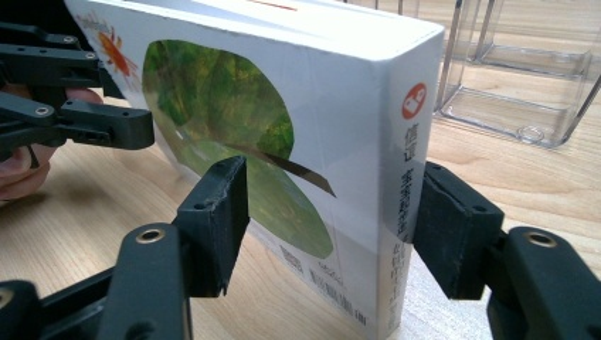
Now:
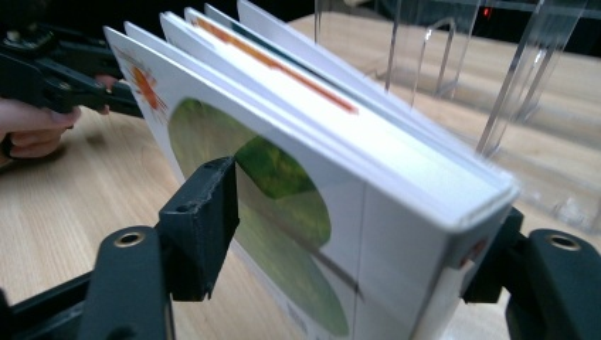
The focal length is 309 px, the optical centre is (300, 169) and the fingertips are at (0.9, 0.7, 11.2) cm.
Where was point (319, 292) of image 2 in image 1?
[301, 213]
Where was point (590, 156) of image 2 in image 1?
[545, 83]
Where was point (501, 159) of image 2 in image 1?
[463, 97]
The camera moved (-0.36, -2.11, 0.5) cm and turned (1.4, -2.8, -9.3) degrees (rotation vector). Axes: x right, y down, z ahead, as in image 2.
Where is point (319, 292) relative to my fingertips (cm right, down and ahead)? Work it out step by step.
Same point in image 1: (301, 213)
Lens distortion: small
With the camera's turn undone = (301, 213) rotated by (-1.4, 2.8, 9.3) degrees = (308, 222)
Parallax in y = 222 - 292 = -70 px
Pixels from centre = 222 - 169 = 53 px
Depth = (focal length * move down - pixels from centre * move ahead) / parallax = (309 * (-2.11) - 53 * 0.5) / (-70) = (-651.99 - 26.5) / (-70) = -678.49 / (-70) = 9.7 cm
Right of the camera = (x - centre x) * depth / focal length = (319 - 300) * 9.7 / 309 = 0.6 cm
Down from the camera = (y - centre y) * depth / focal length = (292 - 169) * 9.7 / 309 = 3.9 cm
Offset = (right, down, depth) - fingertips = (0.6, 3.9, 9.7) - (0.9, 0.7, 11.2) = (-0.3, 3.2, -1.5) cm
Between the fingers? no
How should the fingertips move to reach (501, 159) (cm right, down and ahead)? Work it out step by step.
Same point in image 1: (463, 97)
Lens distortion: small
With the camera's turn undone = (463, 97) rotated by (-1.4, 2.8, 9.3) degrees = (491, 132)
Parallax in y = 132 - 159 = -27 px
Pixels from centre = 132 - 169 = -37 px
Depth = (focal length * move down - pixels from centre * move ahead) / parallax = (309 * (-2.11) - (-37) * 0.5) / (-27) = (-651.99 - (-18.5)) / (-27) = -633.49 / (-27) = 23.5 cm
Right of the camera = (x - centre x) * depth / focal length = (501 - 300) * 23.5 / 309 = 15.3 cm
Down from the camera = (y - centre y) * depth / focal length = (159 - 169) * 23.5 / 309 = -0.8 cm
Offset = (right, down, depth) - fingertips = (15.3, -0.8, 23.5) - (0.9, 0.7, 11.2) = (14.4, -1.5, 12.3) cm
Between the fingers? no
